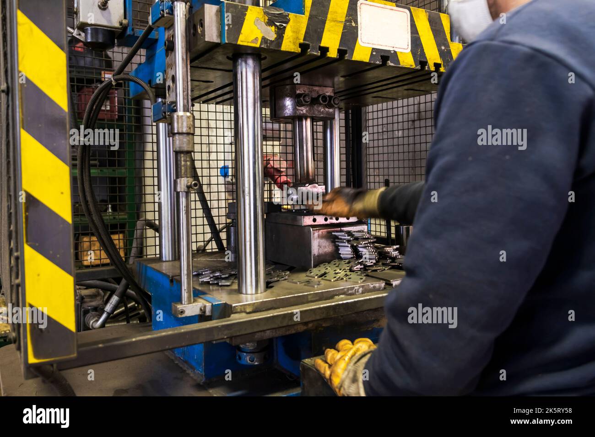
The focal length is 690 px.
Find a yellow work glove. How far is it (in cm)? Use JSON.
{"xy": [350, 203], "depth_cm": 199.3}
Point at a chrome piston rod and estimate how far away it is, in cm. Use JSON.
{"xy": [249, 173], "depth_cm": 196.1}
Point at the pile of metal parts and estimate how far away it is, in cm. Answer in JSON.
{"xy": [357, 258], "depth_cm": 233.6}
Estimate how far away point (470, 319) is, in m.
1.26
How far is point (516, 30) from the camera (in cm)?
125.5
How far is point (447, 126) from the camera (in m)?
1.28
